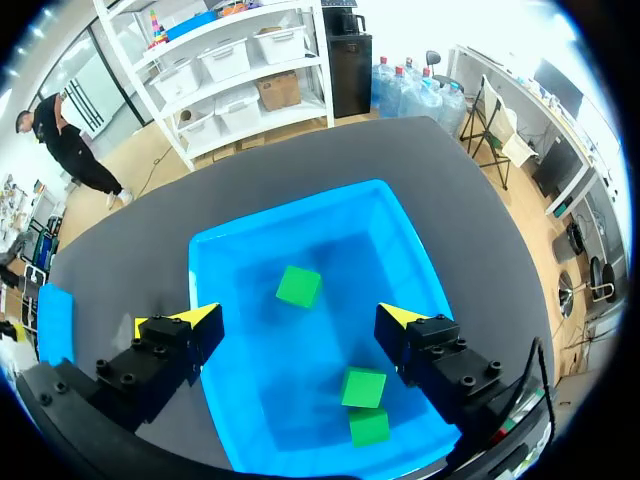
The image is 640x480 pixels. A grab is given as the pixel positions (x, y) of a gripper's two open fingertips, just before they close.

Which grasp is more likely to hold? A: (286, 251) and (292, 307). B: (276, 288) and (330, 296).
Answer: B

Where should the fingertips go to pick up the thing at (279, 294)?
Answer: [[277, 282], [330, 300]]

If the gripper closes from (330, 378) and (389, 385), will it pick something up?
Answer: Yes

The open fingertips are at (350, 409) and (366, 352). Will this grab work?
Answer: Yes

